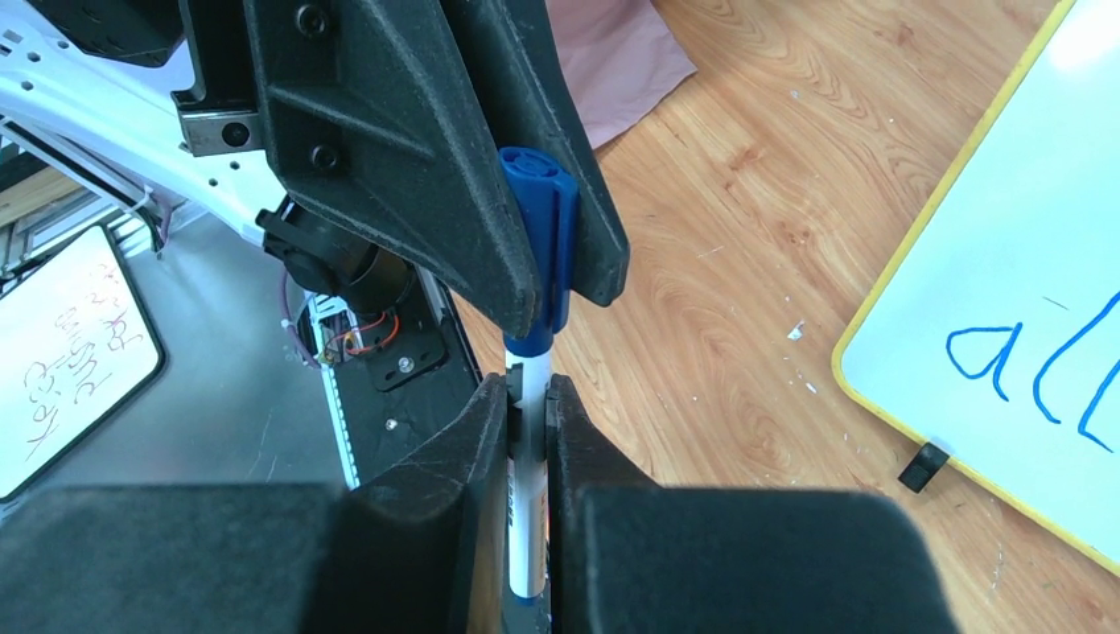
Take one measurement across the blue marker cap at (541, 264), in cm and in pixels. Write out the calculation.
Actual span ≈ 4.0 cm
Edge pixels: (538, 151), (544, 353)
Span in pixels = sqrt((544 - 538)^2 + (353 - 151)^2) = 202 px
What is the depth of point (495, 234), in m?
0.099
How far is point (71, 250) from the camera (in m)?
0.717
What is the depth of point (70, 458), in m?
0.564
